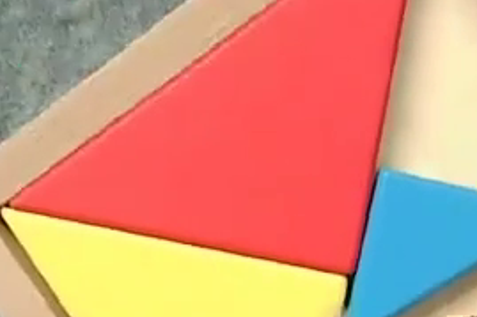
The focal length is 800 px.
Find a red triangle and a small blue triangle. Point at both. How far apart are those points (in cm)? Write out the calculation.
Red triangle: at (245, 156), depth ≈ 14.9 cm
Small blue triangle: at (435, 231), depth ≈ 14.7 cm
Difference in the image plane ≈ 3.8 cm
Depth difference = 14.9 - 14.7 = 0.2 cm
Total distance = sqrt(difference in the image plane^2 + depth difference^2) = sqrt(3.8^2 + 0.2^2) = 3.8 cm
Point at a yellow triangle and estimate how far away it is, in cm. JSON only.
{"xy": [135, 293], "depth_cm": 15.3}
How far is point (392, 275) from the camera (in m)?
0.148
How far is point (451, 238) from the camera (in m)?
0.147
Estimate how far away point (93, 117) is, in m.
0.152
